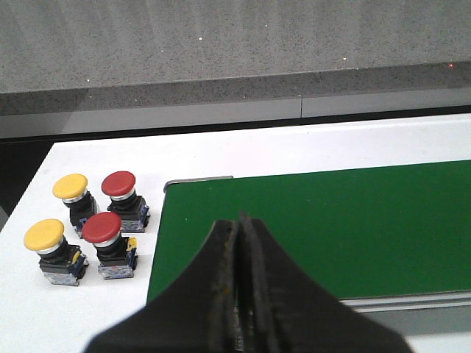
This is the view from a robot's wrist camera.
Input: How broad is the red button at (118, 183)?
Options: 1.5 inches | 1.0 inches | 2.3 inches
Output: 1.5 inches
